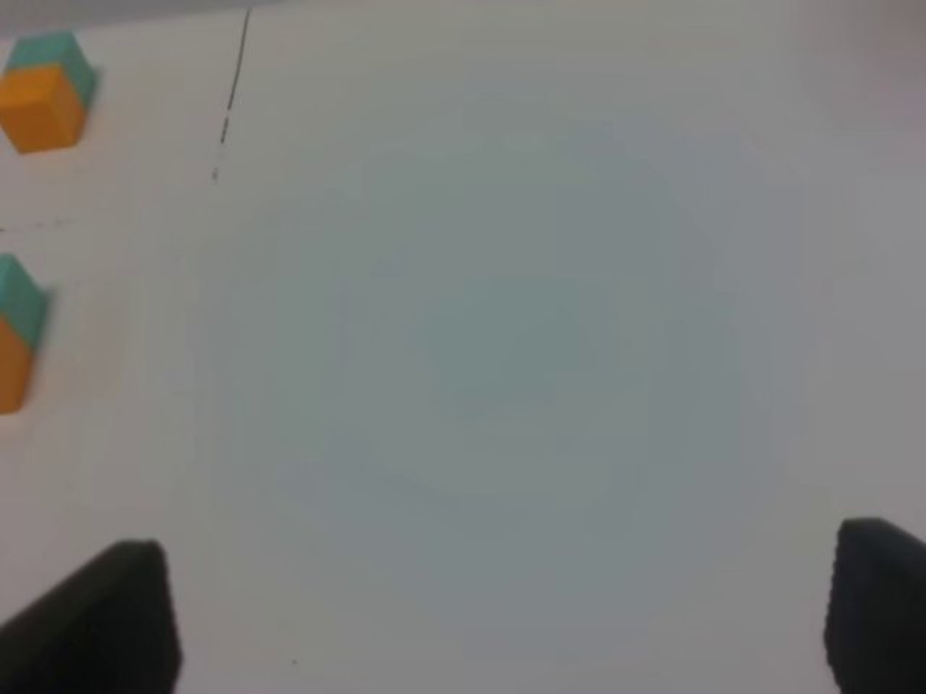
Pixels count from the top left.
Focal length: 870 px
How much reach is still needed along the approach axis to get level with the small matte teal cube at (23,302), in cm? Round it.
35 centimetres more.
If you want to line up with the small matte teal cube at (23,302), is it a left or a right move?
Left, no doubt.
